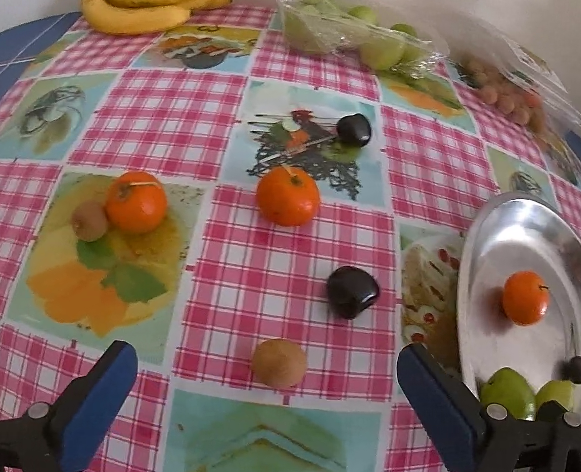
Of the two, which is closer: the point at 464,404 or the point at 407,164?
the point at 464,404

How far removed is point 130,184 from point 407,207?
188mm

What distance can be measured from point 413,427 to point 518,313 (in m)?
0.109

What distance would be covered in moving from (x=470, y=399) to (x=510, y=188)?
0.909 ft

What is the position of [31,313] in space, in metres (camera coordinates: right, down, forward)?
(-0.159, 0.047, 0.141)

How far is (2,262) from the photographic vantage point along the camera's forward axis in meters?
0.149

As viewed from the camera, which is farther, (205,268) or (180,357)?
(205,268)

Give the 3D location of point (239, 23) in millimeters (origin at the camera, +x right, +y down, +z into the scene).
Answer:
(-58, -270, 327)

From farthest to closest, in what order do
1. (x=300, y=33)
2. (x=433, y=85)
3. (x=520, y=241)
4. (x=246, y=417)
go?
(x=433, y=85) > (x=300, y=33) > (x=520, y=241) > (x=246, y=417)

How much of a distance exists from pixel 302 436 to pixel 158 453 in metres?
0.077

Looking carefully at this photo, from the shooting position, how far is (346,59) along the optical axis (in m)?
0.300

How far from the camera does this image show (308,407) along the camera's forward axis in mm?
149

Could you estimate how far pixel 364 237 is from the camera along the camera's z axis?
8.02 inches

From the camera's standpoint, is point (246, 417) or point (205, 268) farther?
point (205, 268)

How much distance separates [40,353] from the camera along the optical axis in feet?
0.432

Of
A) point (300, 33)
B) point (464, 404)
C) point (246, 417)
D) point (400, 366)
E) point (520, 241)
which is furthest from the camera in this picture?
point (300, 33)

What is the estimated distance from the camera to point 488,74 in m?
0.348

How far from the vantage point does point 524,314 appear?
173 millimetres

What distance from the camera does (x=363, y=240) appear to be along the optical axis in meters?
0.203

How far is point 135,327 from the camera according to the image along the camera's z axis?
15.3 cm

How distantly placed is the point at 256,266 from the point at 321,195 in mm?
69

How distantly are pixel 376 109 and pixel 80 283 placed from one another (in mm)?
278

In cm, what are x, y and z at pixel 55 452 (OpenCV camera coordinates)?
(-5.4, 5.0, 4.4)
